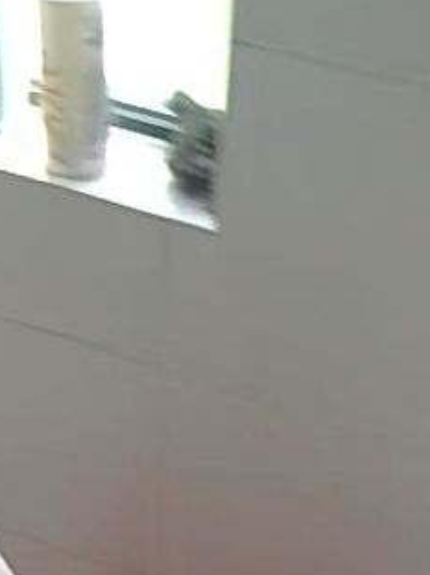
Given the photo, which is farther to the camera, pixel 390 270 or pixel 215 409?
pixel 215 409

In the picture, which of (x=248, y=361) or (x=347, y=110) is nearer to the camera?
(x=347, y=110)

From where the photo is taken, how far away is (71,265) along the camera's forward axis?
1.199 m

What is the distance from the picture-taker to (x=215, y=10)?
1219mm

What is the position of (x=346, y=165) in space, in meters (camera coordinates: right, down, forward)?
(0.123, -0.114, 1.033)

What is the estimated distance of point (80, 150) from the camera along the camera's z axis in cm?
111.0

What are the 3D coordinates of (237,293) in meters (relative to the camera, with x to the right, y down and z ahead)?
(0.024, 0.007, 1.154)

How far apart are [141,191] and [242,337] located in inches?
7.57

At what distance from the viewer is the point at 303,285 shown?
3.715 ft

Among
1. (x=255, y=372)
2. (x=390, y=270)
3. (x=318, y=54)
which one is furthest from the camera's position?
(x=255, y=372)

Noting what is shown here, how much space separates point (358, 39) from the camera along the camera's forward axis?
36.53 inches

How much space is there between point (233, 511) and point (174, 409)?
17.3 cm

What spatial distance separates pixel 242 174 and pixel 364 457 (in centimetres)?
38.6

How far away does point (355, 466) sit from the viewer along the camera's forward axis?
4.163 ft

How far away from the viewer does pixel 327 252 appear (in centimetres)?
109.3

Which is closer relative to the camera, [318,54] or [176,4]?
[318,54]

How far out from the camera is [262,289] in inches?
45.19

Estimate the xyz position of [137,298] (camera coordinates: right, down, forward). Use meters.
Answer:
(-0.085, 0.013, 1.198)

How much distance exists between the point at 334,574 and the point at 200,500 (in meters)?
0.198

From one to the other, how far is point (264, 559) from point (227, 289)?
1.382 ft

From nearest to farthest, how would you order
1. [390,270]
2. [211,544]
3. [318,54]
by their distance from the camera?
[318,54] < [390,270] < [211,544]

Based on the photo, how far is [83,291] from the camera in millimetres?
1217
